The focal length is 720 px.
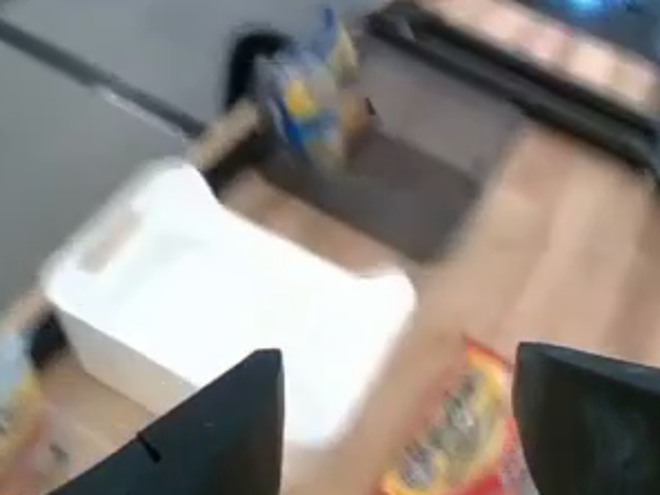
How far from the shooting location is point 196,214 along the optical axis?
507 mm

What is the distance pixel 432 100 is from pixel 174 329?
1.139ft

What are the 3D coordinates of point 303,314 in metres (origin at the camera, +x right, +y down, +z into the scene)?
(-0.019, 0.048, 0.518)

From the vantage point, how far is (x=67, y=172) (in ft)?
5.430

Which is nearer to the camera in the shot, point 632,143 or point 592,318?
point 592,318

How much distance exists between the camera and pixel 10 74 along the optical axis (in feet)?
5.993

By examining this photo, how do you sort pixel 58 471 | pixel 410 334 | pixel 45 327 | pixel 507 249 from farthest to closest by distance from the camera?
pixel 507 249 > pixel 410 334 > pixel 45 327 > pixel 58 471

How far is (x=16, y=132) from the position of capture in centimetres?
170.9

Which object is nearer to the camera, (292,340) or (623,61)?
(292,340)

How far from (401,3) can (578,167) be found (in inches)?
10.28

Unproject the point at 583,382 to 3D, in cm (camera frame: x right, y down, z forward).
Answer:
(3.1, 1.7, 8.8)

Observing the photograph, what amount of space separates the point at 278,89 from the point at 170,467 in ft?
1.585

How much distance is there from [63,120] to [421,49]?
126.8cm

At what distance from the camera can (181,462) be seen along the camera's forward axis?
6.8 cm

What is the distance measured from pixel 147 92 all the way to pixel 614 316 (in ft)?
5.051

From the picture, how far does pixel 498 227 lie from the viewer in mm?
626

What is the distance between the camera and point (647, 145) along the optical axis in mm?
706

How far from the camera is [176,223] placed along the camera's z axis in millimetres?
510

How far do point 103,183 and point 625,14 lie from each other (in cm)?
164.8

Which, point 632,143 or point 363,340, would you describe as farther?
point 632,143

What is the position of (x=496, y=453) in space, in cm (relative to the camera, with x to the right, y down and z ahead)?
(10.2, 12.6, 43.7)

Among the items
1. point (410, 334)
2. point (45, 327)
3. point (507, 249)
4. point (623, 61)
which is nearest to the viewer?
point (45, 327)

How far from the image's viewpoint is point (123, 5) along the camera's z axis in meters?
2.092
